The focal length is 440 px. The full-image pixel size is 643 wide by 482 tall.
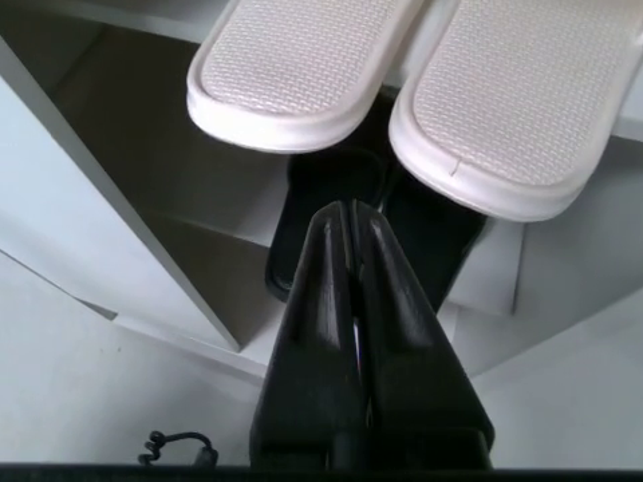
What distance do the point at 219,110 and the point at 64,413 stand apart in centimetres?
77.9

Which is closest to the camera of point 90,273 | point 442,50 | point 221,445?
point 442,50

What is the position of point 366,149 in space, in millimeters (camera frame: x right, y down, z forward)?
(44, -91, 437)

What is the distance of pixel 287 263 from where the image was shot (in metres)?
0.41

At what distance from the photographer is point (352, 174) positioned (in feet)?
1.41

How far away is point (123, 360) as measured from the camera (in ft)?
2.55

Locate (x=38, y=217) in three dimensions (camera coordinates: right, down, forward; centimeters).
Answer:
(-22.7, -1.9, 35.1)

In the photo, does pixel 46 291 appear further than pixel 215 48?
Yes

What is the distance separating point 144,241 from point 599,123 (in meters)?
0.29

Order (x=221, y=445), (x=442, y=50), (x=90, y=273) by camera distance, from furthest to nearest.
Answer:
1. (x=221, y=445)
2. (x=90, y=273)
3. (x=442, y=50)

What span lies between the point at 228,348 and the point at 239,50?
48.4cm

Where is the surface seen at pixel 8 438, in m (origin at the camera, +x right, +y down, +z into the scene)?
(-0.524, 0.331, 0.732)

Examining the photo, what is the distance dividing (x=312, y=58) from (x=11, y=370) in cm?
86.4

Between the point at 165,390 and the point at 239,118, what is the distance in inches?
27.66

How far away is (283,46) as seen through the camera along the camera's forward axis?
18.4cm

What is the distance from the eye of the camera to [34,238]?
42.0cm

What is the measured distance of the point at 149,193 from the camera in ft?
1.51

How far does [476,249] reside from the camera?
42.4 cm

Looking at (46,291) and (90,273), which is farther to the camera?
(46,291)

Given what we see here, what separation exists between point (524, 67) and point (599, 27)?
4.2 centimetres

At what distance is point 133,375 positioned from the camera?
30.22 inches

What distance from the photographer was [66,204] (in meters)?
0.30

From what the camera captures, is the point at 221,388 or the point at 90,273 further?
the point at 221,388
